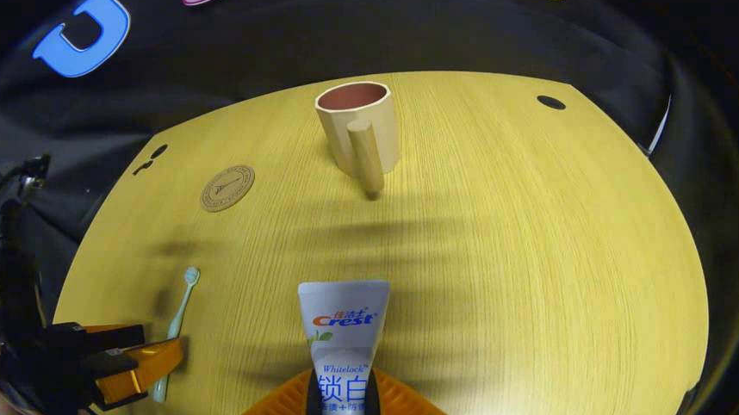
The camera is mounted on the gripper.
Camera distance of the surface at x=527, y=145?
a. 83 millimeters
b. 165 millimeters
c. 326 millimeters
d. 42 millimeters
c.
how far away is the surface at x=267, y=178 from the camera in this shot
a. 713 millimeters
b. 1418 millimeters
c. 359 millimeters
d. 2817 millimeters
c.
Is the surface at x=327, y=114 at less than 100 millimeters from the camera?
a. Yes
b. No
b.
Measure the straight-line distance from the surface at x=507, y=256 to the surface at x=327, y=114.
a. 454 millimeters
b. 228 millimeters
b.
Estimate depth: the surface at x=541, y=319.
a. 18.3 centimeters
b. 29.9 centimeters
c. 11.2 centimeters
a.
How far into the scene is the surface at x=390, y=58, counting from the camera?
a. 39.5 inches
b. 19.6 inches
b.
